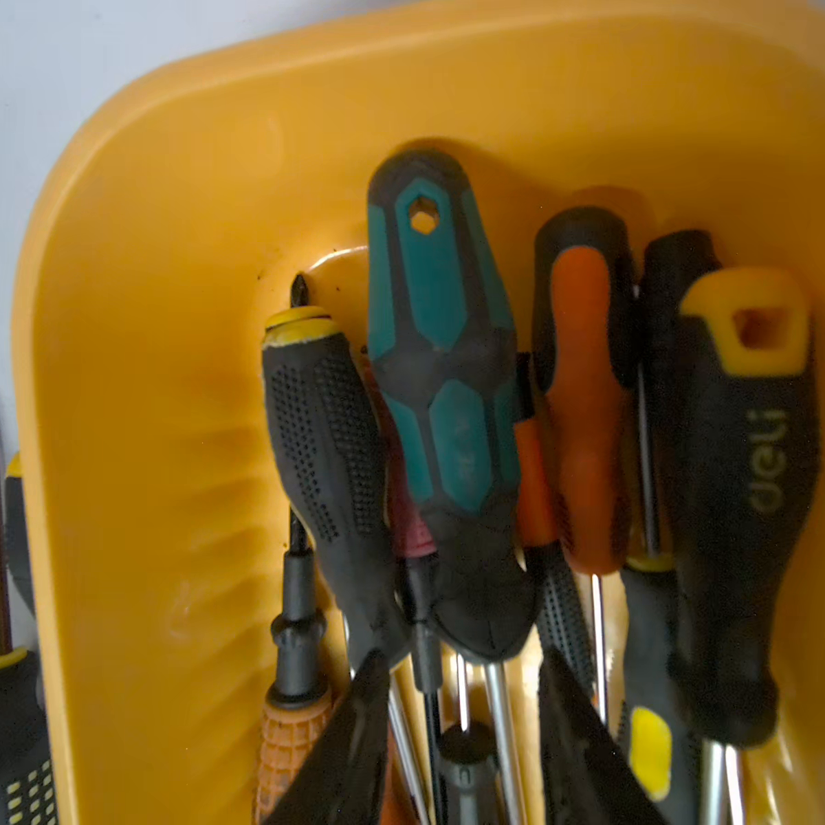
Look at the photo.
<question>To touch the orange handle at (581, 400) and then the black-yellow handle at (323, 442), should the gripper travel to the left or right?</question>
<answer>Left</answer>
<question>Would a robot that believes the orange handle at (581, 400) is further right than the black-yellow handle at (323, 442) in this view be mistaken?</question>
<answer>No</answer>
